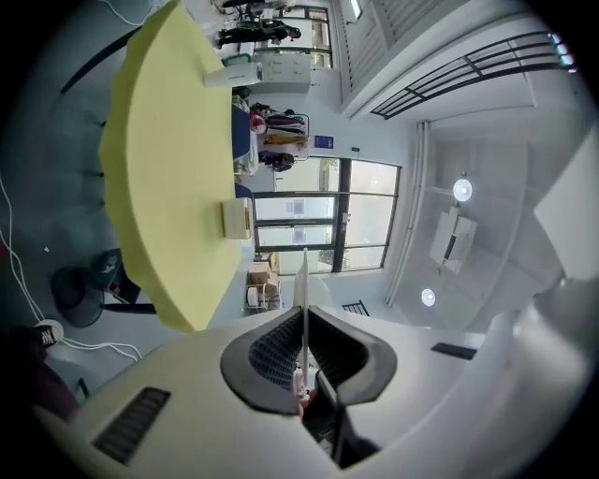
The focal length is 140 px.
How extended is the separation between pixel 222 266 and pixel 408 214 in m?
4.853

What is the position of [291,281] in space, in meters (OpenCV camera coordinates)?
(-0.296, 1.319, 4.250)

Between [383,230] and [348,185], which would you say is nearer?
[348,185]

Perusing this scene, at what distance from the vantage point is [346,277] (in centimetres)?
443.6

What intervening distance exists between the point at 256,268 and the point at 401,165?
4983 mm

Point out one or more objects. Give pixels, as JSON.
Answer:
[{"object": "plate", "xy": [304, 280]}]

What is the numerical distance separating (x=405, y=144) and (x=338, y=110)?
7.263ft

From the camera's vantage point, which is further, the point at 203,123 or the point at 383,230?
the point at 383,230

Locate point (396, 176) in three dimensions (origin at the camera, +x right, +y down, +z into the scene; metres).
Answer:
(2.960, -1.939, 3.710)

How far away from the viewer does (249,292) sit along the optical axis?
10.067 ft

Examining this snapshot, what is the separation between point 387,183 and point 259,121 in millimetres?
3841

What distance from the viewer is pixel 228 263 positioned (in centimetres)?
73.3

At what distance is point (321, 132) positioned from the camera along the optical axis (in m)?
2.892

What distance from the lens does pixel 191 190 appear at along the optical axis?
0.411 meters

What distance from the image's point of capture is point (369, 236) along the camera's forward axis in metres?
4.375

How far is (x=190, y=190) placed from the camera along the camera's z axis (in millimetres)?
404

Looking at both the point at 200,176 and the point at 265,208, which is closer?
the point at 200,176

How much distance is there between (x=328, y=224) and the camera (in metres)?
4.073
